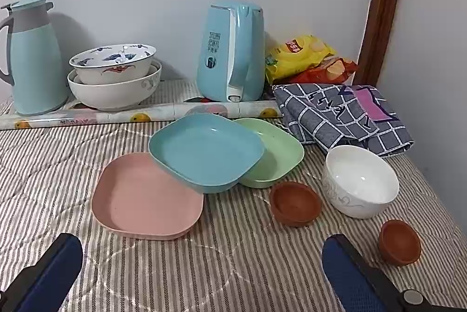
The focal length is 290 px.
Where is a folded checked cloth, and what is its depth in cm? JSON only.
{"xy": [343, 117], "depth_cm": 51.5}
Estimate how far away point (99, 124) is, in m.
0.517
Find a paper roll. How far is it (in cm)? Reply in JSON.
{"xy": [133, 117], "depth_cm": 51.6}
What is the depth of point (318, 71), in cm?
57.9
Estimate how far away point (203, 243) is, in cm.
33.7
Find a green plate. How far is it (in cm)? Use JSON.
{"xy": [276, 152], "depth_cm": 47.4}
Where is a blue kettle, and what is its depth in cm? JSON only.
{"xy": [236, 51], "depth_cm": 46.9}
